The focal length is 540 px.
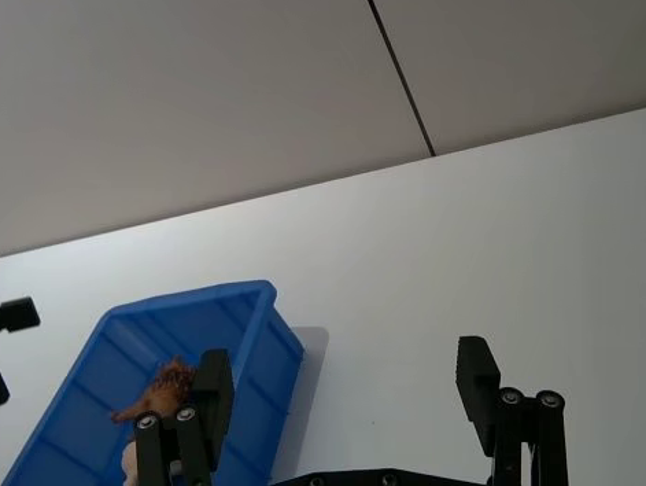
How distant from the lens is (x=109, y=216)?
76.2cm

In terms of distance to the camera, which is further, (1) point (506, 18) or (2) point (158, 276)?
(2) point (158, 276)

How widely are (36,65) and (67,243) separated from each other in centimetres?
28.3

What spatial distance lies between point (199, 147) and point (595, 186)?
43.1cm

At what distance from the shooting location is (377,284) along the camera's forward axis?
0.460 metres

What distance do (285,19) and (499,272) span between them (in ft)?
1.017

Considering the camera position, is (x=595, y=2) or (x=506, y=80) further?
(x=506, y=80)

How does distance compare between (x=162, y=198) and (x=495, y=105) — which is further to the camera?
(x=162, y=198)

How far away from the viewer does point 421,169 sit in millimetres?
548

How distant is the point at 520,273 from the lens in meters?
0.405

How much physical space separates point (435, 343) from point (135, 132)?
1.490ft

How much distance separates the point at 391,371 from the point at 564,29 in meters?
0.325

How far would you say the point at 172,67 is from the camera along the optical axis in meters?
0.580

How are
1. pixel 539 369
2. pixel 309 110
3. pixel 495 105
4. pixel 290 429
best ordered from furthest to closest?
1. pixel 309 110
2. pixel 495 105
3. pixel 290 429
4. pixel 539 369

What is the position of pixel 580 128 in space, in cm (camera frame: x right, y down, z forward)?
(24.2, -10.8, 49.5)

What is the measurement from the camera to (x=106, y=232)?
0.782 m

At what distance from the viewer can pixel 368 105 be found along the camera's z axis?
55.1 cm

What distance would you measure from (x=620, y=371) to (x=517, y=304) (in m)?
0.082

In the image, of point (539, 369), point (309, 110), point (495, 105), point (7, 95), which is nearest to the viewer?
point (539, 369)

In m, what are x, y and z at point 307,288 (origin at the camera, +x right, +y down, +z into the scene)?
(-0.014, 0.042, 0.495)

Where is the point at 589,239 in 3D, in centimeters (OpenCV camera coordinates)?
(20.1, -0.3, 40.2)

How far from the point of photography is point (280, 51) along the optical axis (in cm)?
53.6

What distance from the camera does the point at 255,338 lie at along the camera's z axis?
37.0 centimetres
